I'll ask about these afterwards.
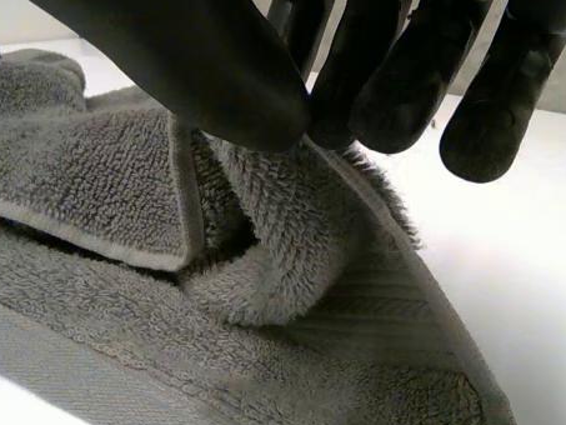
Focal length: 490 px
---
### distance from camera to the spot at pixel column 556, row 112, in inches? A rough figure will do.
approximately 23 inches

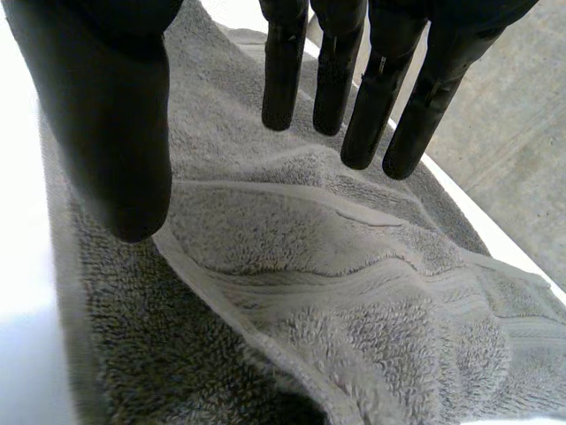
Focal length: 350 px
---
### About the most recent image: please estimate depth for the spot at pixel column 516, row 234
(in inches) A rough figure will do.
approximately 23 inches

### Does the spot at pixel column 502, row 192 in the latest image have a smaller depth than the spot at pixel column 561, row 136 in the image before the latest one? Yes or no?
no

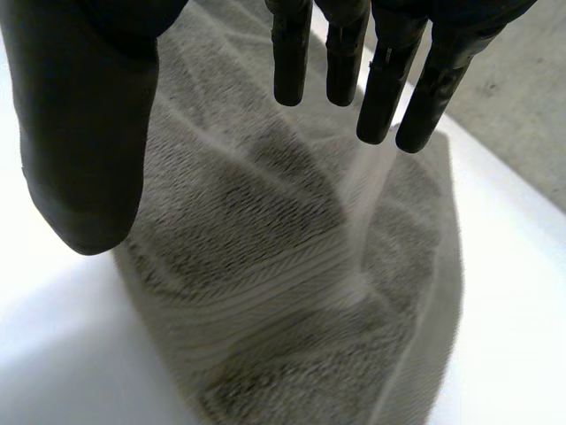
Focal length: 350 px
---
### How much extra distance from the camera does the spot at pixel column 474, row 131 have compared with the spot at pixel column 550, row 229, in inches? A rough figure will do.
approximately 5 inches

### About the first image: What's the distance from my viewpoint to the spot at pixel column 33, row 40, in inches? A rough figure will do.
approximately 35 inches

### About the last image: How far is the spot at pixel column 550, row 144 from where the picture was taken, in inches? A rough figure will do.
approximately 21 inches

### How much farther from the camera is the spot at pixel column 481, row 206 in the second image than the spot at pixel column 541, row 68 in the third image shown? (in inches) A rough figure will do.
4 inches

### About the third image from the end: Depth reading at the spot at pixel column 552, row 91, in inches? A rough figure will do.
approximately 23 inches

